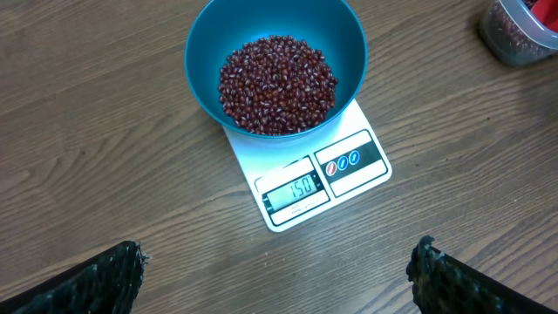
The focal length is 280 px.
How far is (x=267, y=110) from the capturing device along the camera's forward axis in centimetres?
29.1

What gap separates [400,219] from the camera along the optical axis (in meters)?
0.32

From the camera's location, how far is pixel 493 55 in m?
0.36

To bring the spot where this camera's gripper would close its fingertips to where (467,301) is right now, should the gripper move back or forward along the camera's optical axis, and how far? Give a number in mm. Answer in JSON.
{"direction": "back", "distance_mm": 25}

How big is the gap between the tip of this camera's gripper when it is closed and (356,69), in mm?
224

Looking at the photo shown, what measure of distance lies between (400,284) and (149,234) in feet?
0.93

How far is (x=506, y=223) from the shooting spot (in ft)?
1.02

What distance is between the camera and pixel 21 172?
34.5 cm

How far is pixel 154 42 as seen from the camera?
1.263 ft

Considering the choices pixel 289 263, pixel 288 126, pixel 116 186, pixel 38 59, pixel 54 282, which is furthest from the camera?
pixel 38 59

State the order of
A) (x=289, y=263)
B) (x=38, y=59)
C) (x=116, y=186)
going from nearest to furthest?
1. (x=289, y=263)
2. (x=116, y=186)
3. (x=38, y=59)

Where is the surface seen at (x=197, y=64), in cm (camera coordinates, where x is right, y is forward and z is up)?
(-8.1, 27.6, 9.0)

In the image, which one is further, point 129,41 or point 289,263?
point 129,41

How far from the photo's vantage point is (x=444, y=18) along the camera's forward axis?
0.38 meters

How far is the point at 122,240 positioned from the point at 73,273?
0.29 m

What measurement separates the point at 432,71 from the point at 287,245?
0.28 m

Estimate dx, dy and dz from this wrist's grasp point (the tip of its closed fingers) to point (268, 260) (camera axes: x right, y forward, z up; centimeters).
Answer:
(-1.1, 21.6, -7.9)

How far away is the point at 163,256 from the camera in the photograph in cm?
31.6

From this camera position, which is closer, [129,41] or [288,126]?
[288,126]

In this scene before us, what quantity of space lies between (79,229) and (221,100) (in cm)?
22.4

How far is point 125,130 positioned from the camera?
13.96 inches

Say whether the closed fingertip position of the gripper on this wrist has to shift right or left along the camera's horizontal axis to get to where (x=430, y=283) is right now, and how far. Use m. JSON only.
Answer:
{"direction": "right", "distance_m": 0.047}

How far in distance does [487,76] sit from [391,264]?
10.49 inches

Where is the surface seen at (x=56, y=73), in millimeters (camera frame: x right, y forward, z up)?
(-302, 378, 113)

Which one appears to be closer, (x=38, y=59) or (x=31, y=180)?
(x=31, y=180)

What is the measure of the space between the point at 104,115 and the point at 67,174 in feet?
0.27

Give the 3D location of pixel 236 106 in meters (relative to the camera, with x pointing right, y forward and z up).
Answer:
(-0.046, 0.299, 0.053)
